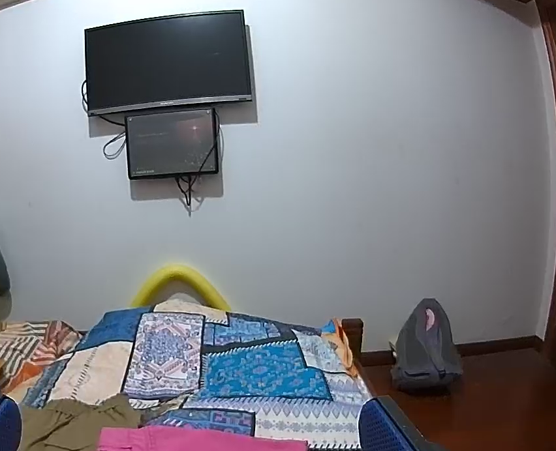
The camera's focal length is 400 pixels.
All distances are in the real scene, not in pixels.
Question: Between the spot at (44, 281) and the spot at (54, 15), what's the distance? No need to be exact. Reply in plain English.
Answer: Approximately 5 ft.

Question: Depth reading at the spot at (44, 281)? No need to be exact. Reply in plain English.
Answer: That's 6 ft.

Question: Would you say the spot at (64, 212) lies more than 9 ft from where the camera is? Return a boolean.
Answer: False

Question: is the spot at (488, 152) closer than 3 ft to the camera
Return a boolean.
Answer: False

